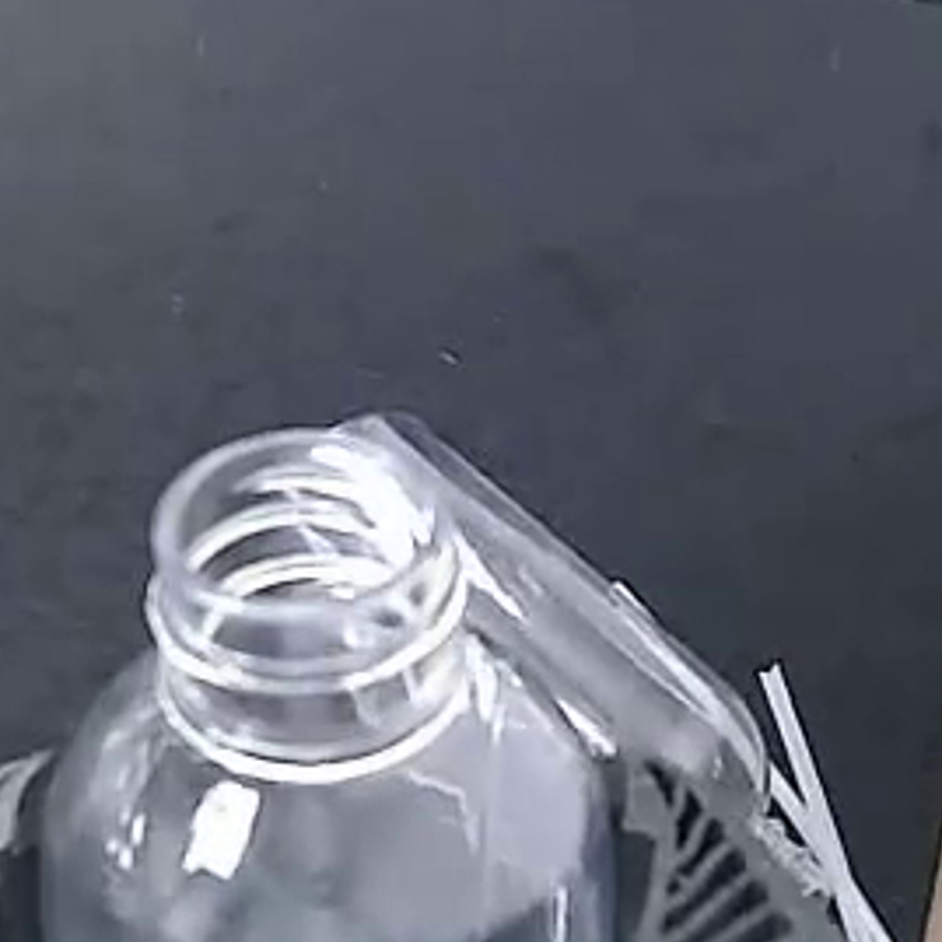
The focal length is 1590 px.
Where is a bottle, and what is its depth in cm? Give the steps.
Location: (327, 838)
Edges: (43, 901), (607, 901)
Span in the image = 607 - 43 = 564 px
Physical span ≈ 4.0 cm
Depth = focal length * physical span / span in the image = 1590 * 4.0 / 564 = 11.3 cm
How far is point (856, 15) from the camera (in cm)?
50.9
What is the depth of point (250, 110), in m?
0.49
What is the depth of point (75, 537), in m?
0.38
